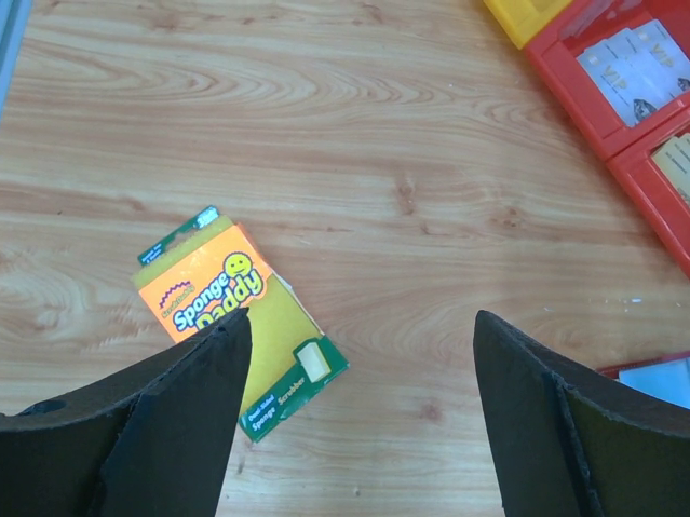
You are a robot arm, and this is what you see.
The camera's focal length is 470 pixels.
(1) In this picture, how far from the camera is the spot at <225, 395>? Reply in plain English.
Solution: Along the camera's viewing axis, the spot at <225, 395> is 121mm out.
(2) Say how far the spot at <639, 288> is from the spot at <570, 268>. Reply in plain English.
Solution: Between the spot at <639, 288> and the spot at <570, 268>, the distance is 62mm.
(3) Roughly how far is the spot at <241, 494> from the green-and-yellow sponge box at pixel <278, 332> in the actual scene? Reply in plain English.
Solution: Going straight from the spot at <241, 494> to the green-and-yellow sponge box at pixel <278, 332> covers 125mm.
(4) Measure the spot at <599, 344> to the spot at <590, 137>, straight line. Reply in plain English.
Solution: Measured point to point, the spot at <599, 344> and the spot at <590, 137> are 170mm apart.
